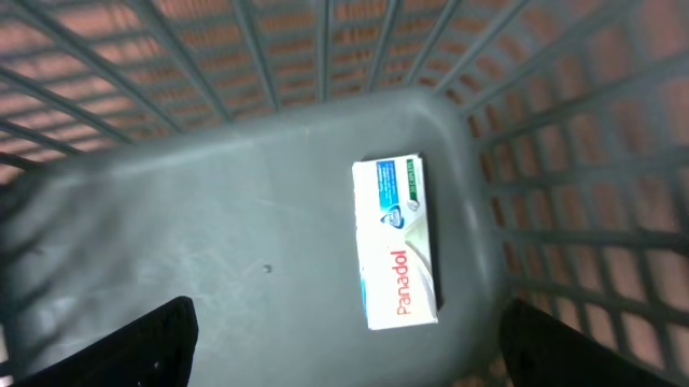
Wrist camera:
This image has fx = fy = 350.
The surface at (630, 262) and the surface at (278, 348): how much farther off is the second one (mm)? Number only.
94
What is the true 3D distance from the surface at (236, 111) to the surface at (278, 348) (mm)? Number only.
183
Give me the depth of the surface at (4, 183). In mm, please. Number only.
245
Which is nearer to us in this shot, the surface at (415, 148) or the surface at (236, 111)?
surface at (236, 111)
